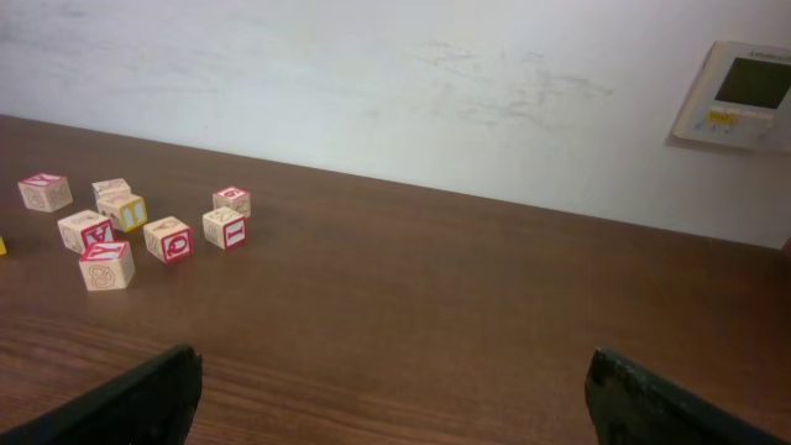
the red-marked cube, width Roughly 4.4 cm.
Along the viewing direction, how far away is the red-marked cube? I'd say 37.4 cm.
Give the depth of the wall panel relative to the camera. That's 51.7 cm.
